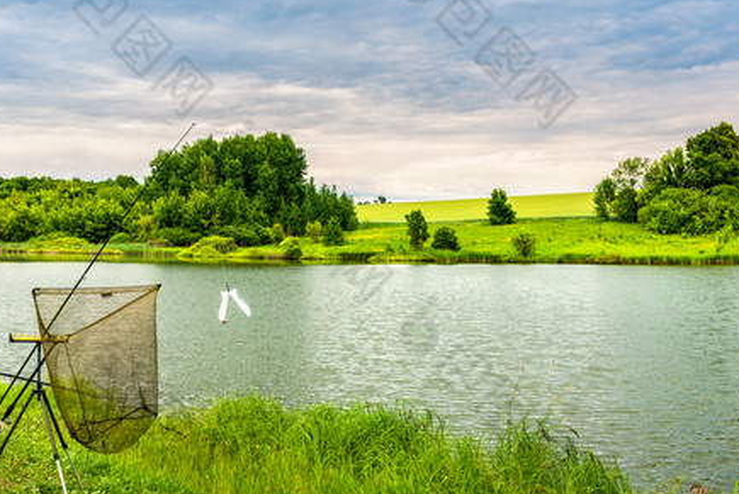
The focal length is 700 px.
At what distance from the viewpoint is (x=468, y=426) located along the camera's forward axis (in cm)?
1293

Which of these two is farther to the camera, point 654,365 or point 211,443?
point 654,365

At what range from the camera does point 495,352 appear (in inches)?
837

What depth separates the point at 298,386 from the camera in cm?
1612

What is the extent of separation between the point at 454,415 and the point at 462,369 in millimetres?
4776

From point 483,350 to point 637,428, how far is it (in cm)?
818

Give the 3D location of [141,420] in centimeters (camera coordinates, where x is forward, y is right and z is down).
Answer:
(680, -226, 171)

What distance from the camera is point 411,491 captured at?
8.06 m

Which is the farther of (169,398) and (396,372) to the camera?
(396,372)

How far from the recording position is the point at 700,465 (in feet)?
37.7

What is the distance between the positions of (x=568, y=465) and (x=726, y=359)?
14.1 m

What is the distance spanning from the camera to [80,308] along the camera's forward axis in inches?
237

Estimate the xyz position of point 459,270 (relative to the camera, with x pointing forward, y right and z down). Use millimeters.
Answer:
(61538, 7594, 1988)

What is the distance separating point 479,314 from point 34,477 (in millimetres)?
25210

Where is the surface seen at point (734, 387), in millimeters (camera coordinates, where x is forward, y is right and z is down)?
(17239, 8311, 3198)

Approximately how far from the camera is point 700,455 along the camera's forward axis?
12024 millimetres

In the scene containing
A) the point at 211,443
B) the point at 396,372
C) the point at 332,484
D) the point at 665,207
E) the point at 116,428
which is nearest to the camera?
the point at 116,428

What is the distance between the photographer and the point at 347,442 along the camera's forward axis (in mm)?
10127

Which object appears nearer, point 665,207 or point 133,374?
point 133,374

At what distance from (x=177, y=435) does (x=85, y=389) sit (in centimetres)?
476

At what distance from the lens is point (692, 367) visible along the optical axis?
64.1ft

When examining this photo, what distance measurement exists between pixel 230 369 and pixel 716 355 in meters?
13.9

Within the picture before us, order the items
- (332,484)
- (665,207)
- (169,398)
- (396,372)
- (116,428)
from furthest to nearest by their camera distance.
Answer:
1. (665,207)
2. (396,372)
3. (169,398)
4. (332,484)
5. (116,428)
